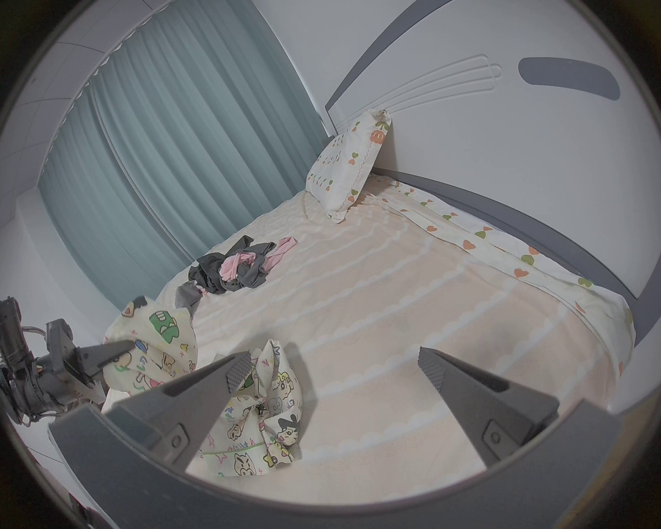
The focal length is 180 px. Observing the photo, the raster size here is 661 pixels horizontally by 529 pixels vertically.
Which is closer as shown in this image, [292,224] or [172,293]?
[292,224]

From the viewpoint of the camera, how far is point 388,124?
45.8 cm

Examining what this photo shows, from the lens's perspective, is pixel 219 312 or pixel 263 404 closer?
pixel 263 404

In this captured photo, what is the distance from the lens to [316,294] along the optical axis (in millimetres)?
361

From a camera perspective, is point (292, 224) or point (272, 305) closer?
point (272, 305)

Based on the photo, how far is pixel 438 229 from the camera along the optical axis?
12.97 inches

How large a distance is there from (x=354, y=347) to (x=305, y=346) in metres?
0.081

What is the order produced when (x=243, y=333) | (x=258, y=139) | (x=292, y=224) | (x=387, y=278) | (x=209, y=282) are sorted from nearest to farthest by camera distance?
(x=387, y=278) < (x=243, y=333) < (x=209, y=282) < (x=292, y=224) < (x=258, y=139)

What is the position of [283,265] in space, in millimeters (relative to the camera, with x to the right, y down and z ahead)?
(-137, 1, 516)

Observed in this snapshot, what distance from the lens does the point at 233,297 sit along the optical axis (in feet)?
1.665

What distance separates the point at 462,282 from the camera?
235mm

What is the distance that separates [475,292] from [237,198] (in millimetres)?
1636

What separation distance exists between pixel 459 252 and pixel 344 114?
877 mm

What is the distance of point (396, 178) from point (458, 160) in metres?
0.353

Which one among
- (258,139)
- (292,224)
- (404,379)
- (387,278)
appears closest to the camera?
(404,379)

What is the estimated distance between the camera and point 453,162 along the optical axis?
13.03 inches

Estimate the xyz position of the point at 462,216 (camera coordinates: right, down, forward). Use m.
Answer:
(0.301, -0.110, 0.341)

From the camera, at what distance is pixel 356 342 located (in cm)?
24.6

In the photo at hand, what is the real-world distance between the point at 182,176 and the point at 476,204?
1.850 meters

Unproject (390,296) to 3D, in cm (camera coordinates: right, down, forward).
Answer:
(10.0, 5.2, 28.3)

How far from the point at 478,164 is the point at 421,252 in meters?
0.228

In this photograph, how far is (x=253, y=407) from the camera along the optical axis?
0.620 ft

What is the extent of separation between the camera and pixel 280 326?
0.333m
